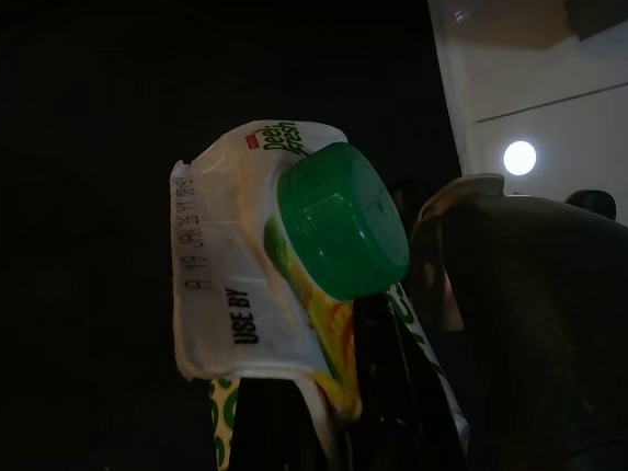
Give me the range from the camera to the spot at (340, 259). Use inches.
2.6 inches

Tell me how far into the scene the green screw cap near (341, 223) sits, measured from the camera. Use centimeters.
6.5 centimeters

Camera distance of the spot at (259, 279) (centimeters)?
6.7 centimeters

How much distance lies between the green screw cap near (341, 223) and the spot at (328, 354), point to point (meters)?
0.019 meters

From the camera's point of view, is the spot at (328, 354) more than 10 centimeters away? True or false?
false

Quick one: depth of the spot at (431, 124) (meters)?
0.562 meters

